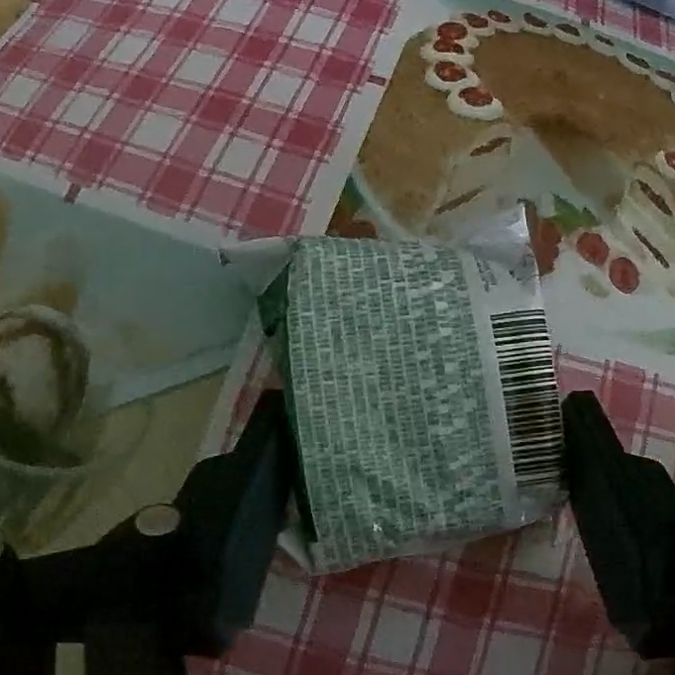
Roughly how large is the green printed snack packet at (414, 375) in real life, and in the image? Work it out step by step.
Real size ≈ 5.7 cm
Opposite edges: (389, 243), (447, 546)
Apparent size = √((447 − 389)² + (546 − 243)²) = 309 px
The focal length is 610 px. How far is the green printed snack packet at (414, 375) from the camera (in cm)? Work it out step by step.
Depth = focal length × real size ÷ apparent size = 610 × 5.7 ÷ 309 = 11.3 cm
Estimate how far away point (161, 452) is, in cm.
11.8
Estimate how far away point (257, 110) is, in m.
0.161
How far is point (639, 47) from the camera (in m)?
0.202
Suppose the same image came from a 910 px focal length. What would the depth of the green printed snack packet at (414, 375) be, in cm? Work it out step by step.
Depth = focal length × real size ÷ apparent size = 910 × 5.7 ÷ 309 = 16.8 cm
